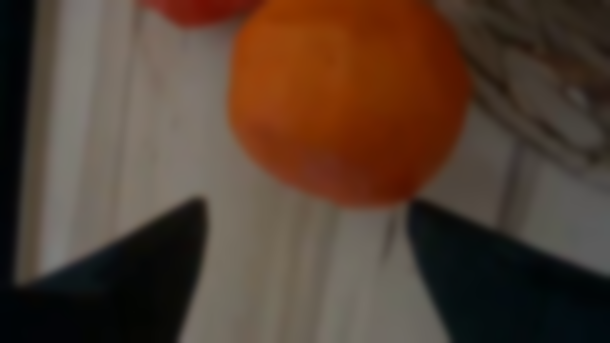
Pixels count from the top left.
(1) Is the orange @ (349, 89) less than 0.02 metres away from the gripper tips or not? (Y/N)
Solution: N.
